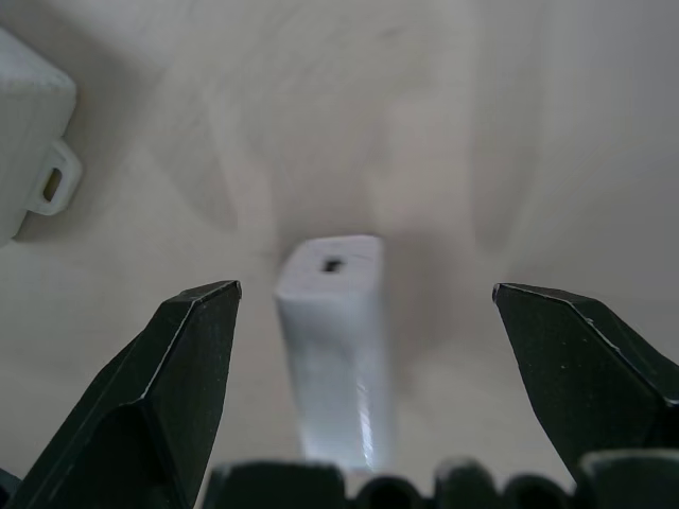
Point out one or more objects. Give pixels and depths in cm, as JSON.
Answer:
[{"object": "charger", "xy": [334, 351], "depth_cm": 9.6}]

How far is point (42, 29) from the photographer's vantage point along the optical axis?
0.11 meters

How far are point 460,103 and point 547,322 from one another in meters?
0.06

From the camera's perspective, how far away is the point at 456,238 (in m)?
0.11

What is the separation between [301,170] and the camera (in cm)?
11.5

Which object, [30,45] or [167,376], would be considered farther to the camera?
[30,45]

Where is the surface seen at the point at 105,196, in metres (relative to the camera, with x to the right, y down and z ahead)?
(-0.068, -0.017, 0.124)

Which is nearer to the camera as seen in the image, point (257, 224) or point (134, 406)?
point (134, 406)

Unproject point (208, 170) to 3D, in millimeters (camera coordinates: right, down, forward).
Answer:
(-36, -24, 118)

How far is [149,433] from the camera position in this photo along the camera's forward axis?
0.196 feet

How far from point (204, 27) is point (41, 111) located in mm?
44

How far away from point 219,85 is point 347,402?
0.09m

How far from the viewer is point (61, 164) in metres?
0.11

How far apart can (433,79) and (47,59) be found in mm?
100

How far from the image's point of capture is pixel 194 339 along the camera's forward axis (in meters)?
0.07

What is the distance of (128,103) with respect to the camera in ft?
0.37

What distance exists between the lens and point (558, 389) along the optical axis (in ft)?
0.26
